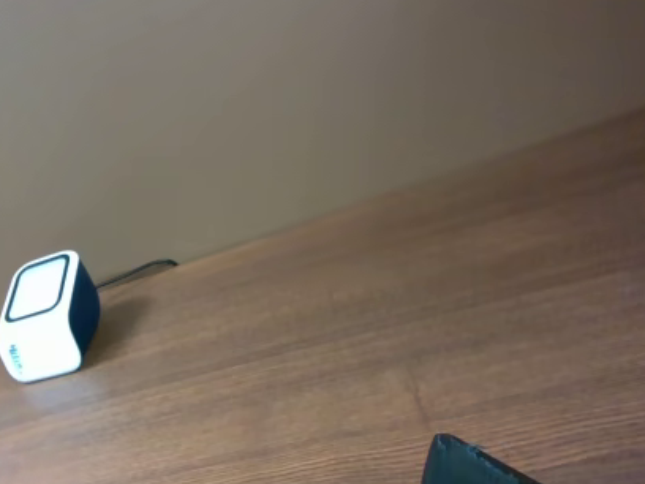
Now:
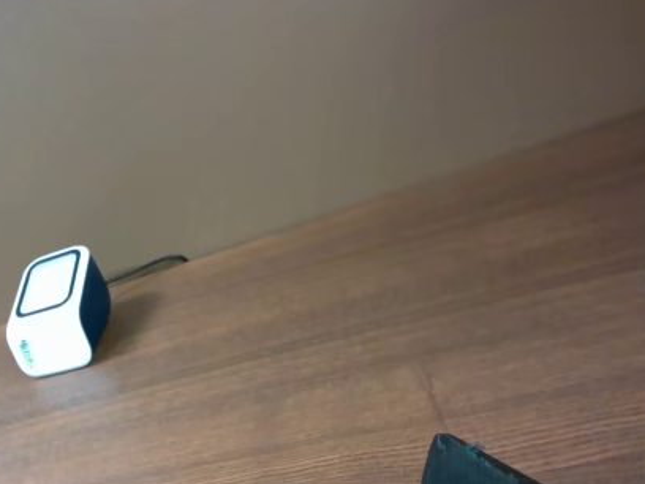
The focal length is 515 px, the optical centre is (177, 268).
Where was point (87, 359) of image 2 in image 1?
[77, 364]
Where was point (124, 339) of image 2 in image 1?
[113, 343]
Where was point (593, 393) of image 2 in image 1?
[575, 394]
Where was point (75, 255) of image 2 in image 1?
[64, 260]
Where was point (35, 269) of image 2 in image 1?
[24, 274]
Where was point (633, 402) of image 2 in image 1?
[613, 403]
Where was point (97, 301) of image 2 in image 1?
[86, 306]
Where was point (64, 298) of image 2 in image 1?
[53, 303]
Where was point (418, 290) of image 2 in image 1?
[404, 293]
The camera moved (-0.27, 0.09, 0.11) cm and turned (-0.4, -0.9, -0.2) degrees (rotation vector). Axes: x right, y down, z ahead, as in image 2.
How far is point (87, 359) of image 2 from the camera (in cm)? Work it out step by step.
Same point in image 1: (77, 364)
Lens distortion: small
Corrected for the turn = (77, 364) rotated by (0.4, 0.9, 0.2) degrees = (85, 360)
Parallax in x = 85 - 87 = -2 px, too small to triangulate
Estimated depth ≈ 51.7 cm
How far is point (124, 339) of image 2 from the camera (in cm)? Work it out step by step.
Same point in image 1: (113, 343)
Lens distortion: small
Corrected for the turn = (113, 343) rotated by (0.4, 0.9, 0.2) degrees = (121, 339)
Parallax in x = 121 - 124 = -3 px, too small to triangulate
Estimated depth ≈ 53.9 cm
